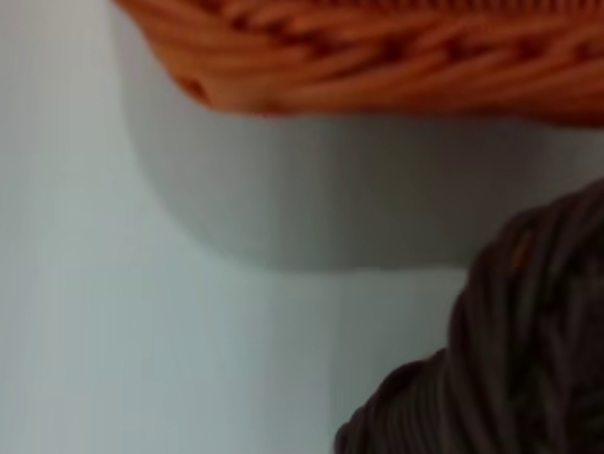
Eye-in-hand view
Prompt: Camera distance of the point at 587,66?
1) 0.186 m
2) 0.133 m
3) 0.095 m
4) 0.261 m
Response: 1

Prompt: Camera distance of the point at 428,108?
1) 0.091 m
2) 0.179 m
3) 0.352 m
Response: 2

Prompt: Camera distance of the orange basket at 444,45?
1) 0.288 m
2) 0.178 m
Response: 2

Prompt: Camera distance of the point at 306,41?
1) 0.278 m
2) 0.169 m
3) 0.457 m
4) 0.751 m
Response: 2

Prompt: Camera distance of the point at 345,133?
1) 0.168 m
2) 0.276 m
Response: 2

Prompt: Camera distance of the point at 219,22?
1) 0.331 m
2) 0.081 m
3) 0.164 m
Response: 3

